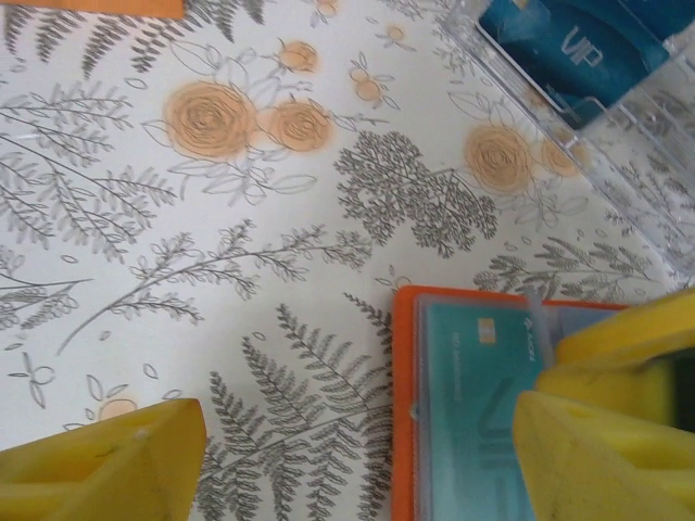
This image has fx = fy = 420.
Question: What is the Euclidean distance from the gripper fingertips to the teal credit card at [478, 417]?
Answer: ~3.8 in

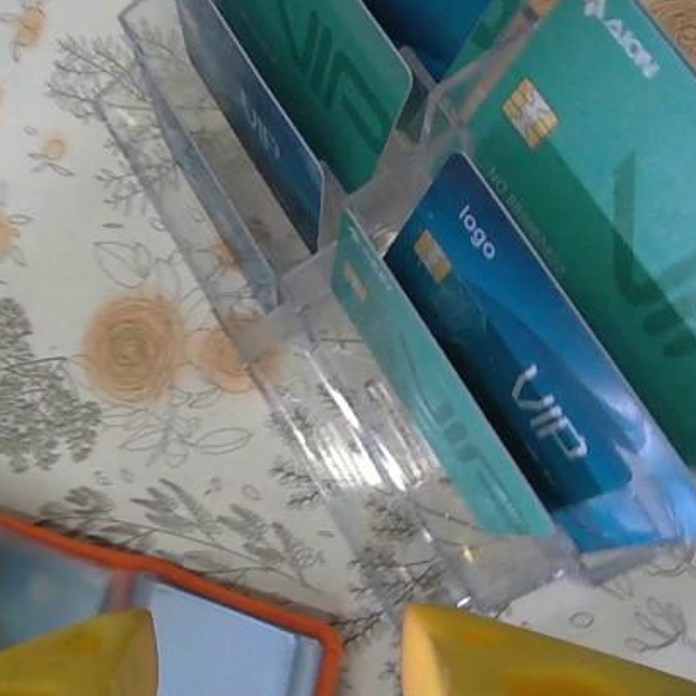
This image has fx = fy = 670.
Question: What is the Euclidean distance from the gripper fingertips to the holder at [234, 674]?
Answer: ~5.5 in

